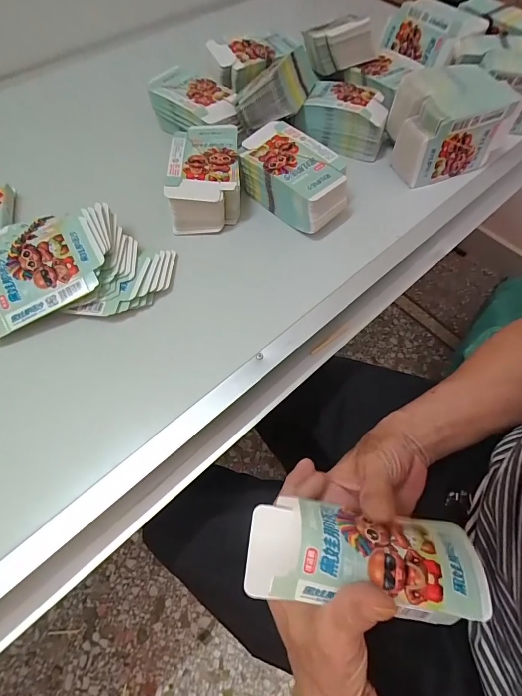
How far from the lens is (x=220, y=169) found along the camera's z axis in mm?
427

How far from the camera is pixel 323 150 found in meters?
0.439

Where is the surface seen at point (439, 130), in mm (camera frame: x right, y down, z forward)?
(229, -278, 444)

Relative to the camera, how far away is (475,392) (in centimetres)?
33.2

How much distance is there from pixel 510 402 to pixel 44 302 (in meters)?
0.472

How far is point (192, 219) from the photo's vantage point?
0.429 m

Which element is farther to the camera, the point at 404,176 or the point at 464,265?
the point at 464,265

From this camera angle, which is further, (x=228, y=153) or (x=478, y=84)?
(x=478, y=84)

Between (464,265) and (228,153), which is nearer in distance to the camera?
(228,153)

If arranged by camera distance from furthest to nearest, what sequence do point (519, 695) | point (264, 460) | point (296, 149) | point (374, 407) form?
1. point (264, 460)
2. point (374, 407)
3. point (296, 149)
4. point (519, 695)

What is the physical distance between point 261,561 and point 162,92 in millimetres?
608

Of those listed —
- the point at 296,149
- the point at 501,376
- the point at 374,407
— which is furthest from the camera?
the point at 374,407

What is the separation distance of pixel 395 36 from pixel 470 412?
31.52 inches

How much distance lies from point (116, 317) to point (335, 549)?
0.994 feet

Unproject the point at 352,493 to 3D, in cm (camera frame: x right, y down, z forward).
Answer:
(7.8, 12.5, 29.7)

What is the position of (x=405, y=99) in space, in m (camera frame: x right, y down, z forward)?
(0.202, -0.346, 0.482)

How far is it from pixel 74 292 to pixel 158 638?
845 mm

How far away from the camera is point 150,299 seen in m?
0.386

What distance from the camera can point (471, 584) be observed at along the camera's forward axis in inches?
8.49

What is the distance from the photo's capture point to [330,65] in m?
0.601

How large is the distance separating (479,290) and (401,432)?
4.473 ft

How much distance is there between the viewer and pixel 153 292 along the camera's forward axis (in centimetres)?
38.6

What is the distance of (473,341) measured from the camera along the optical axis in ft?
3.017
